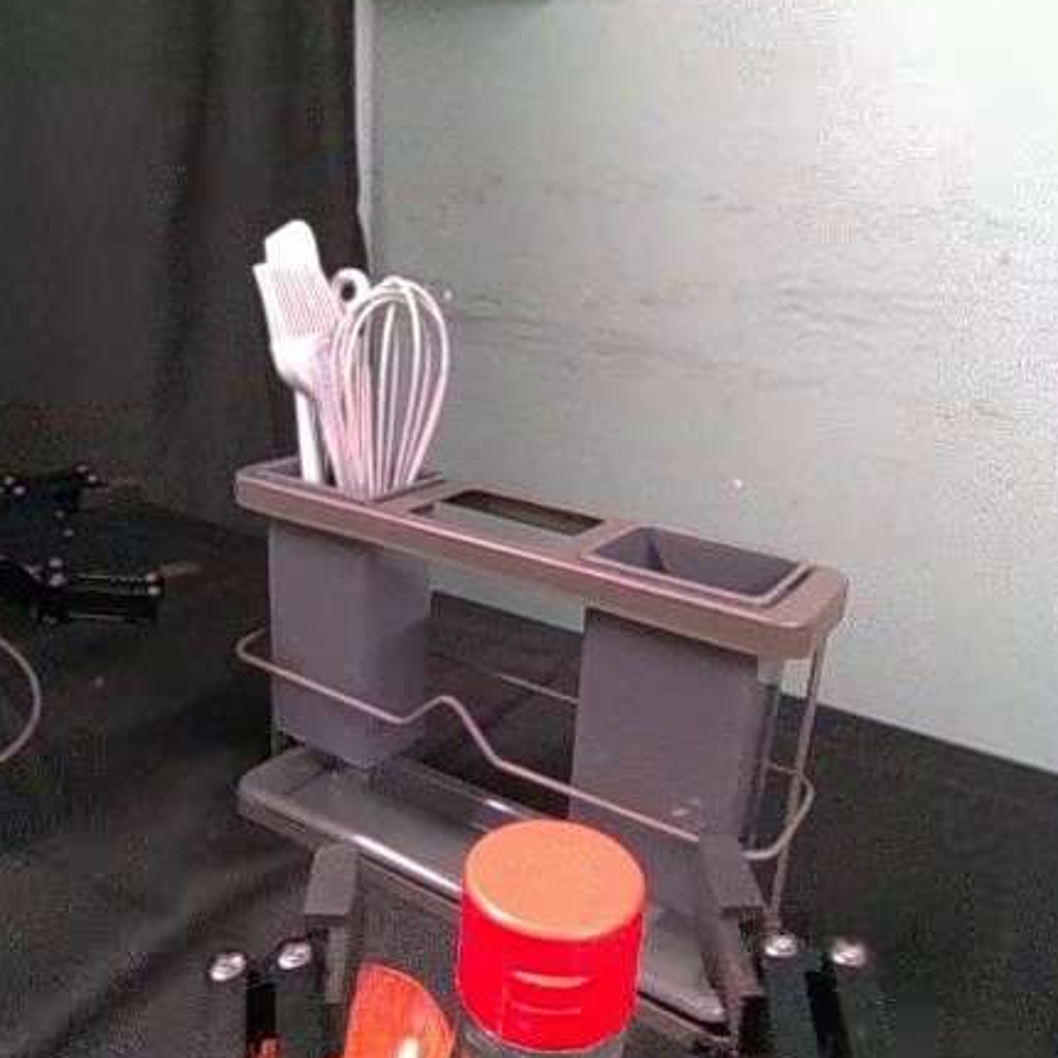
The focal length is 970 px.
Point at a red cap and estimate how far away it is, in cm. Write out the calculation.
Pixel: (552, 889)
Edge pixels: (543, 1049), (558, 821)
Size in the image = √((558 − 543)² + (1049 − 821)²) = 228 px
Real size ≈ 3.4 cm
Distance = focal length × real size ÷ size in the image = 970 × 3.4 ÷ 228 = 14.5 cm
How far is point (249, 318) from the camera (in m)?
0.988
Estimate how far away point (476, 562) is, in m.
0.337
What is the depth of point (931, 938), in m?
0.393
